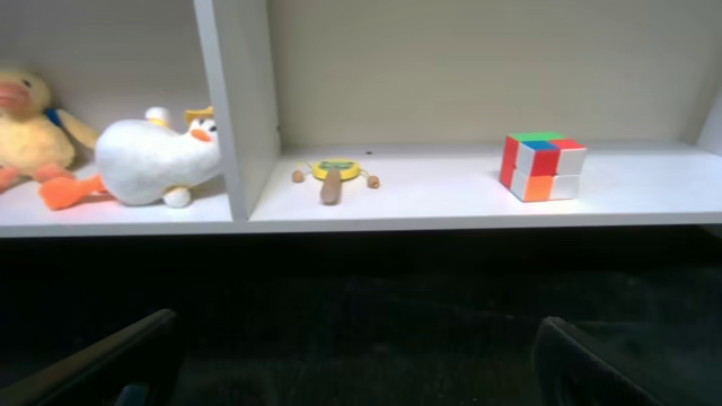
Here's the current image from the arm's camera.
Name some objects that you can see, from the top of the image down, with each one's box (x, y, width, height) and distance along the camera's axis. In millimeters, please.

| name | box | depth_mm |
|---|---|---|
| yellow duck plush toy | [0, 71, 98, 123] | 371 |
| white duck plush toy | [39, 107, 181, 103] | 312 |
| colorful puzzle cube | [500, 133, 87, 69] | 316 |
| yellow rattle drum | [292, 159, 88, 46] | 376 |

